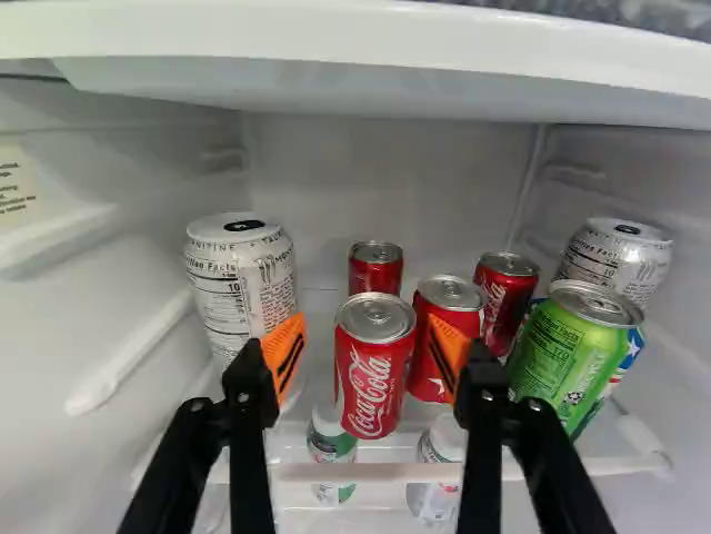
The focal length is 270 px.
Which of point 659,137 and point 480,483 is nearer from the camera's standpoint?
point 480,483

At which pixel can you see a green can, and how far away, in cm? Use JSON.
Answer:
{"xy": [571, 350], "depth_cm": 16.3}

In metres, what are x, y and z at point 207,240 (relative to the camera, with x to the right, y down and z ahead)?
(-0.089, -0.021, 0.147)

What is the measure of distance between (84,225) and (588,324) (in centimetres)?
28.7

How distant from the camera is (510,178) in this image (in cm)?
36.6

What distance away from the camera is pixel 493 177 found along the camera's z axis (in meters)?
0.36

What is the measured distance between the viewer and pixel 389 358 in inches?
6.50

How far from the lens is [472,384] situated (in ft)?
0.39

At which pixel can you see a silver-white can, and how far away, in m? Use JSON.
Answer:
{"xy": [613, 258], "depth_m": 0.187}

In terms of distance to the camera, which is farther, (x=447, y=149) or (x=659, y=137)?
(x=447, y=149)

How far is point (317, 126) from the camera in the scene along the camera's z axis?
333 millimetres

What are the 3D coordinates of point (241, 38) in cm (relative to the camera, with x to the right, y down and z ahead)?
(-3.8, -7.3, 7.9)

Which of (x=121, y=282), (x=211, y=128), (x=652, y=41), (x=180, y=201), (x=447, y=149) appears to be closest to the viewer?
(x=652, y=41)

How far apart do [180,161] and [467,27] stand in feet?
0.74

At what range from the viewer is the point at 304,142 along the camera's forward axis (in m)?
0.34

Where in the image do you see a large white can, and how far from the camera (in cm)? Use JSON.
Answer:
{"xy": [240, 284], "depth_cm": 15.3}

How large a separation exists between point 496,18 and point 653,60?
0.06 metres

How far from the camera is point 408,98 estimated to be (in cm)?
11.2

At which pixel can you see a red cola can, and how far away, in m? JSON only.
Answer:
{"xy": [373, 378], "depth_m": 0.171}

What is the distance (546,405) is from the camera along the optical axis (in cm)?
11.6

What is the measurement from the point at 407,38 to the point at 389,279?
200mm
